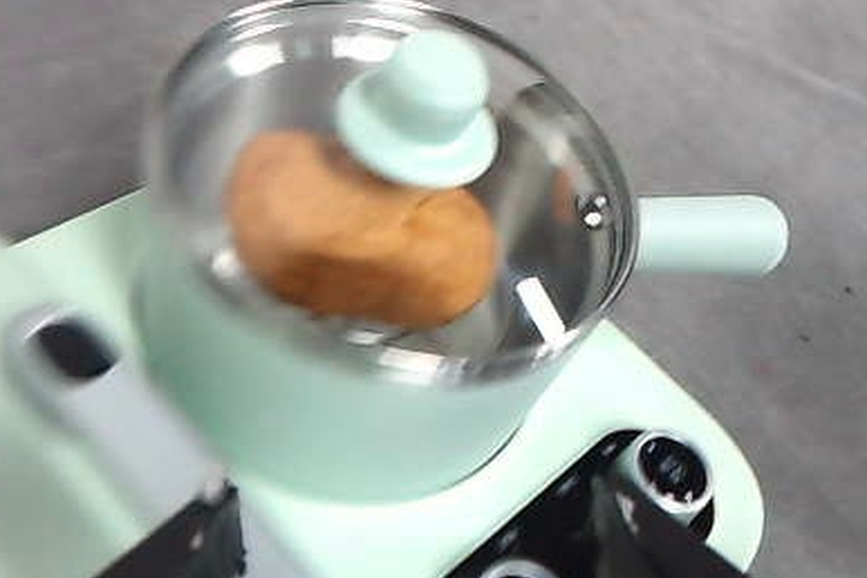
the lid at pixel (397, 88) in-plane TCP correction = Left by 0.3 inches and up by 0.7 inches.
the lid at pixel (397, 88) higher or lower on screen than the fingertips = Higher.
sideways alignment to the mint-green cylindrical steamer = Left by 0.8 inches.
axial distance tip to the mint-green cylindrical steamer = 5.9 inches.
